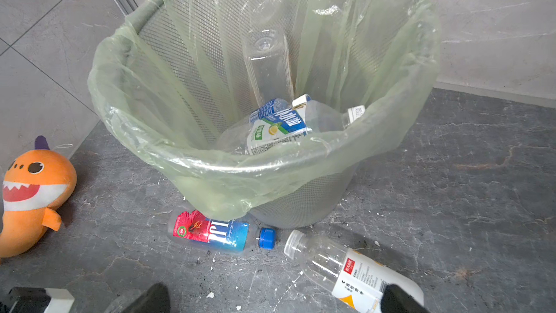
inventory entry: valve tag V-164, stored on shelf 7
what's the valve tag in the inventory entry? the valve tag is V-164.
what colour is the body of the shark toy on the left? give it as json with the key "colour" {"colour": "orange"}
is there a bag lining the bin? yes, the bin has a see-through bag in it.
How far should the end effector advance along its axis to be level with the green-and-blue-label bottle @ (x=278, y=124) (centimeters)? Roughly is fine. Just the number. 17
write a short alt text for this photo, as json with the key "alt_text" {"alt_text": "a mesh bin with a pale green liner holding plastic bottles, with two more bottles and a toy shark on the grey floor"}
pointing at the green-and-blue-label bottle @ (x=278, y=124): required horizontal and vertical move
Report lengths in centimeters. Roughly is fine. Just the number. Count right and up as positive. (0, 2)
